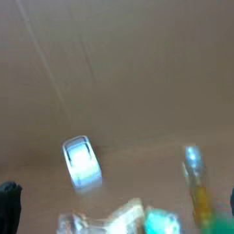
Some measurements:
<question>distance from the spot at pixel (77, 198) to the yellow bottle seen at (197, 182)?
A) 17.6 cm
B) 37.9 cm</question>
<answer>B) 37.9 cm</answer>
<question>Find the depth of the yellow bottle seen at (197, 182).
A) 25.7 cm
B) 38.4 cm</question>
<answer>B) 38.4 cm</answer>
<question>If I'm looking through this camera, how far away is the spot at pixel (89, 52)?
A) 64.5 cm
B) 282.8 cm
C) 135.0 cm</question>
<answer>A) 64.5 cm</answer>
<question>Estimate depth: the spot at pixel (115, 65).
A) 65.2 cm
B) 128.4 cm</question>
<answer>A) 65.2 cm</answer>
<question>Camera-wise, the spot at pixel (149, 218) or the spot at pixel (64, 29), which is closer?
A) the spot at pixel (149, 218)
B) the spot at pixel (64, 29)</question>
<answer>A) the spot at pixel (149, 218)</answer>
